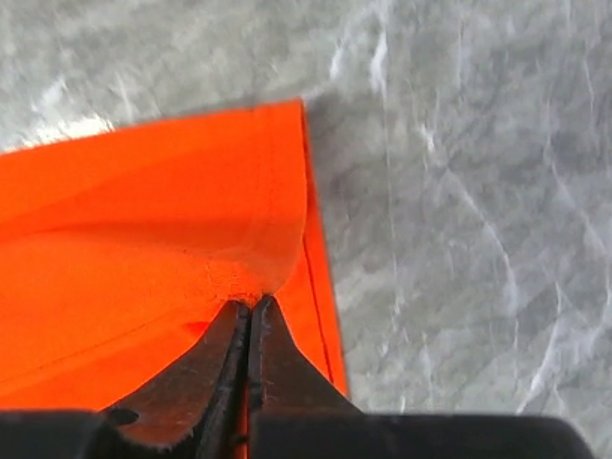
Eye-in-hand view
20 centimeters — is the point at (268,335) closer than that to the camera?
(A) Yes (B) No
A
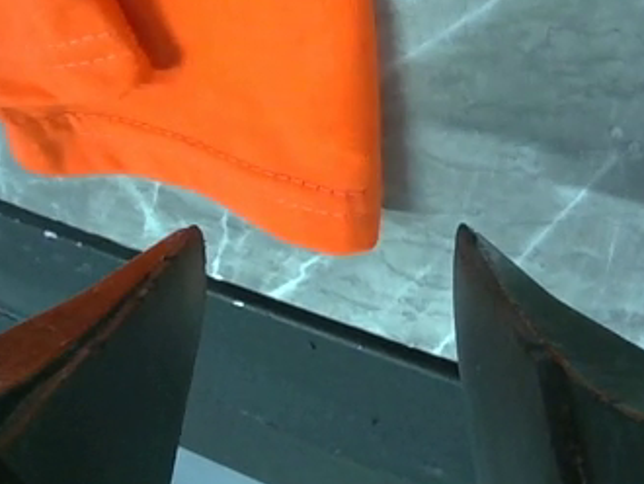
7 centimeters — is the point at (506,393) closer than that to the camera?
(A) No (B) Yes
A
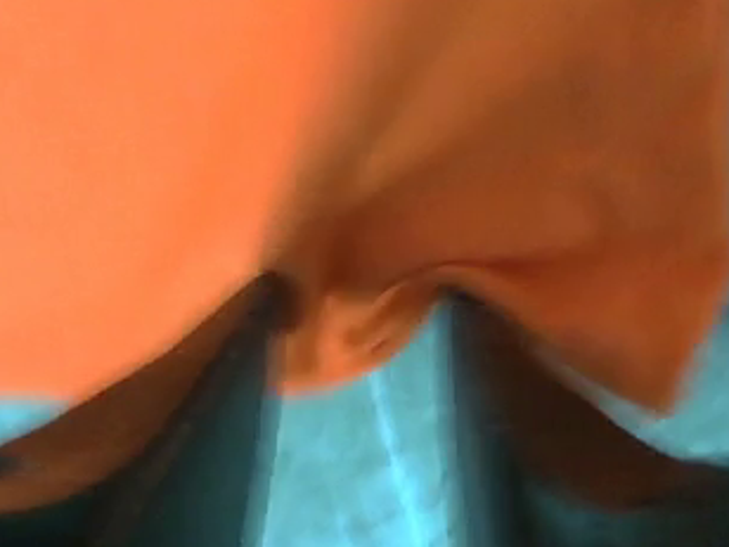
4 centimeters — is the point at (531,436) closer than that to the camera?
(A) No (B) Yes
A
